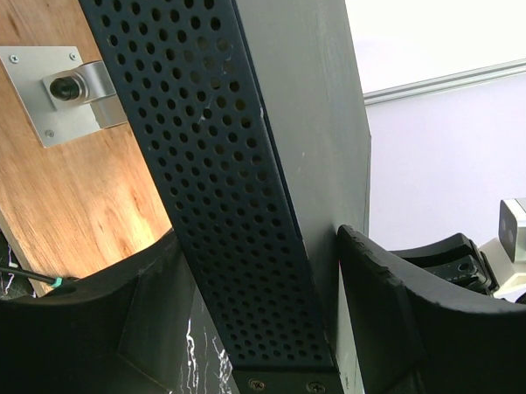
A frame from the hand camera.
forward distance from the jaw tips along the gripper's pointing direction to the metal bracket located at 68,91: 8in.
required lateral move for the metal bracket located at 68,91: Left.
